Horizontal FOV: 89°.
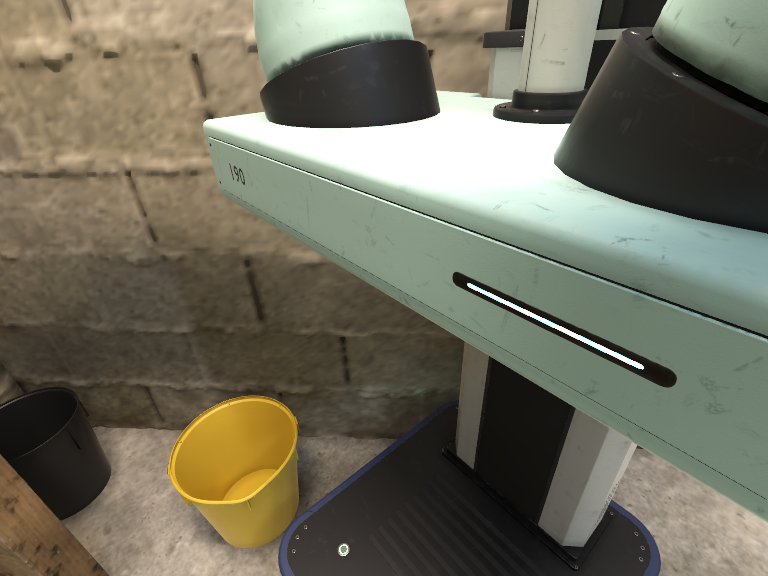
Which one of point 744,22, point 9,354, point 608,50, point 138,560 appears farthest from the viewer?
point 9,354

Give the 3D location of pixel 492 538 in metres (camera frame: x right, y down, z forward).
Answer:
(0.195, 0.450, 0.702)

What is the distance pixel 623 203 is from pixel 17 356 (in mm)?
1519

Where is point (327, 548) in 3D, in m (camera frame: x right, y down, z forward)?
(-0.101, 0.465, 0.698)

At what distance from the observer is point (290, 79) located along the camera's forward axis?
12.75 inches

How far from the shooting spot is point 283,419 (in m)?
0.996

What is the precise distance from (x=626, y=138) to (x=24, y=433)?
147.0 cm

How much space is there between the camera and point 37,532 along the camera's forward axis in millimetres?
655

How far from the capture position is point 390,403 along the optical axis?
3.636 ft

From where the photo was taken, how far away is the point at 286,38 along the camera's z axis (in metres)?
0.323

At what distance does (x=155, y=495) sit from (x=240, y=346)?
1.565 ft

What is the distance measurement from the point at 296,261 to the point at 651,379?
2.635 feet

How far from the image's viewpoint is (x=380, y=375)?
1050 mm

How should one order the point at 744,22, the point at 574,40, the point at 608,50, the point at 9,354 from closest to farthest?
the point at 744,22
the point at 574,40
the point at 608,50
the point at 9,354

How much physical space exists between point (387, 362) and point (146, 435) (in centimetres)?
83.3

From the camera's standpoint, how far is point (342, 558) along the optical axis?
0.684m

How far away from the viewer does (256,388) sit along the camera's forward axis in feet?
3.645

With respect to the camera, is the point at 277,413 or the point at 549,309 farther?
the point at 277,413

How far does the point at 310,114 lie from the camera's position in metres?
0.327

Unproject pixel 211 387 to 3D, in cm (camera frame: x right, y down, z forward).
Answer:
(-49.6, 28.6, 112.6)

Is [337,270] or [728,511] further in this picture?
[728,511]

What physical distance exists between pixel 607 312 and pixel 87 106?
94.7cm

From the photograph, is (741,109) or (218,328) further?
(218,328)
